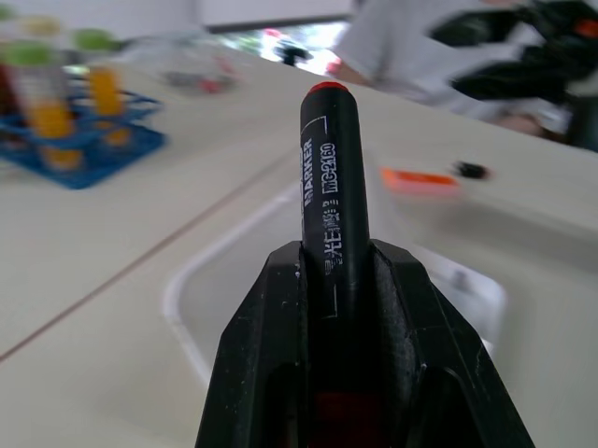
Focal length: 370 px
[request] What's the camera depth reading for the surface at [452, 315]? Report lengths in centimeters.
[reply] 6.4 centimeters
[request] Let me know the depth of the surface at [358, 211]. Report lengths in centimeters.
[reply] 9.3 centimeters
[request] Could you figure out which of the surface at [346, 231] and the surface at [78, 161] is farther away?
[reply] the surface at [78, 161]
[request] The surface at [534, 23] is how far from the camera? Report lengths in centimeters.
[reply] 27.8 centimeters
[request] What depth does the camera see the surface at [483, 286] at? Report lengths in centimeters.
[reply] 28.0 centimeters
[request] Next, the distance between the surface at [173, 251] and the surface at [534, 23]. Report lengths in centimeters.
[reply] 33.4 centimeters
